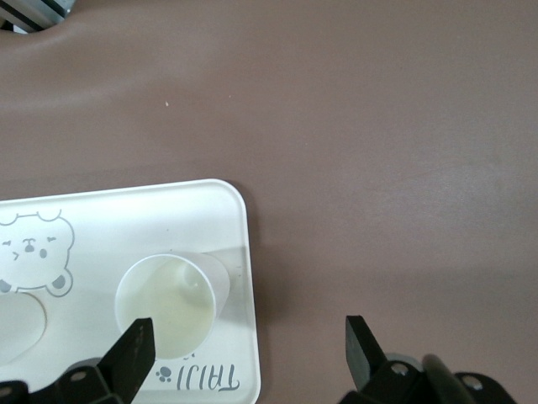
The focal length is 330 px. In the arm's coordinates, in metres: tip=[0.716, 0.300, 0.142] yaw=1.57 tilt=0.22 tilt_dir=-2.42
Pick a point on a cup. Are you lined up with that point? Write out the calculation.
Cup: pixel (176, 289)
Going straight down, the gripper lands at: (280, 273)
Offset right in the image ≈ -0.101 m
Offset up in the image ≈ -0.016 m
Image right, in the arm's axes = (cos(yaw), sin(yaw)) = (cos(1.57), sin(1.57)) = (0.001, 1.000)
Image up, in the arm's axes = (-sin(yaw), cos(yaw)) = (-1.000, 0.001)
Move = offset right · image right + offset up · image up = -0.101 · (0.001, 1.000) + (-0.016) · (-1.000, 0.001) = (0.016, -0.101) m
New position = tip + move = (0.716, 0.300) + (0.016, -0.101) = (0.732, 0.199) m
Length of the move = √(0.016² + (-0.101)²) = 0.102 m
Lined up (within 0.02 m)? 0.102 ≥ 0.02, so no
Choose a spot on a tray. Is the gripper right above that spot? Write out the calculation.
Tray: pixel (88, 236)
Going straight down, the gripper lands at: (280, 273)
Offset right in the image ≈ -0.197 m
Offset up in the image ≈ 0.036 m
Image right, in the arm's axes = (cos(yaw), sin(yaw)) = (cos(1.57), sin(1.57)) = (0.001, 1.000)
Image up, in the arm's axes = (-sin(yaw), cos(yaw)) = (-1.000, 0.001)
Move = offset right · image right + offset up · image up = -0.197 · (0.001, 1.000) + 0.036 · (-1.000, 0.001) = (-0.036, -0.197) m
New position = tip + move = (0.716, 0.300) + (-0.036, -0.197) = (0.680, 0.103) m
Length of the move = √((-0.036)² + (-0.197)²) = 0.200 m
Lined up (within 0.02 m)? 0.200 ≥ 0.02, so no
